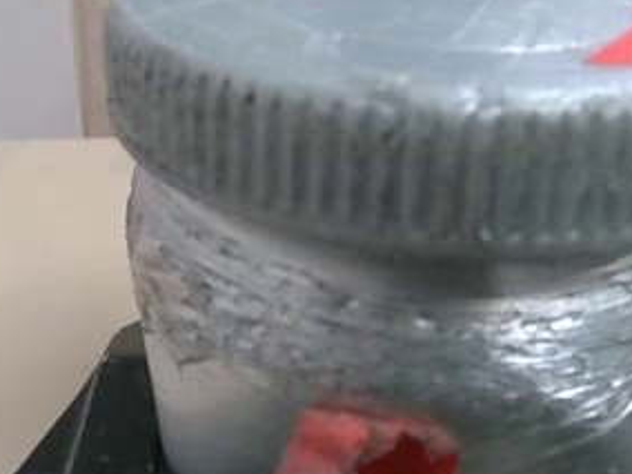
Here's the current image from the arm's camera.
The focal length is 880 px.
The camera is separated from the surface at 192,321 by 5.8 cm.
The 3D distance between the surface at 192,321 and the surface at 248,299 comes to 0.5 cm.
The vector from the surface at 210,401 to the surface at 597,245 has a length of 2.7 cm.
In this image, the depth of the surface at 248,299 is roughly 5.6 cm.
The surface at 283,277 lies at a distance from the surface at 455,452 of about 1.6 cm.
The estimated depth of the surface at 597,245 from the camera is 5.2 cm.
